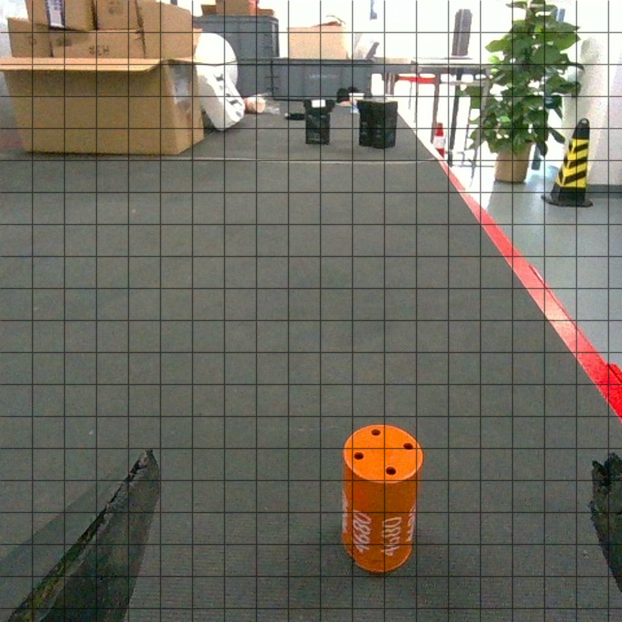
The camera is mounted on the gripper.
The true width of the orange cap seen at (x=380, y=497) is 4.1 centimeters.
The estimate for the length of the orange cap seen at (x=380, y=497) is 8.8 centimeters.
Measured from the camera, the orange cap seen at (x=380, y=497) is 27.5 centimeters away.
